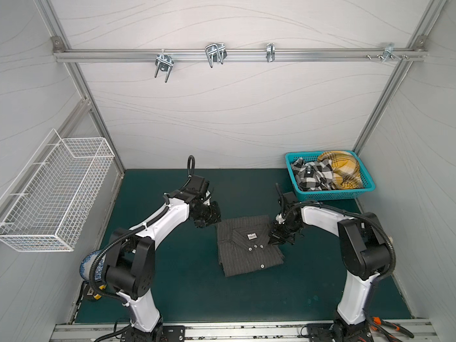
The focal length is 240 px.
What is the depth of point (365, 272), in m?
0.522
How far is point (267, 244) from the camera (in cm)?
94.6
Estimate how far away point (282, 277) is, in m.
0.908
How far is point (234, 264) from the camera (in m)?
0.875
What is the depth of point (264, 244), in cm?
93.9
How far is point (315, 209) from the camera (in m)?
0.692
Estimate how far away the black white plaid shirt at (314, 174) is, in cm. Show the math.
Opposite edges: (294, 174), (333, 174)
Actual size ≈ 18.4 cm
Apparent size = 333 − 294 = 39 px
Distance = focal length × actual size ÷ apparent size = 240 × 18.4 ÷ 39 = 113.2 cm
